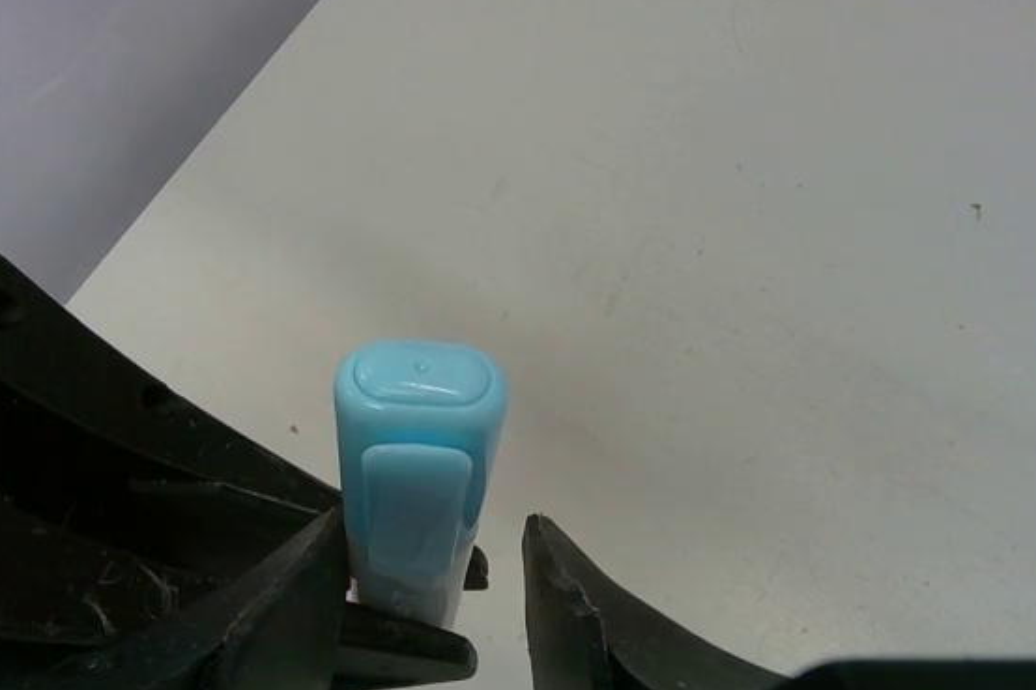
> For my lab report, what is the width of the blue-capped bottle at (421, 404) in centimetres?
2
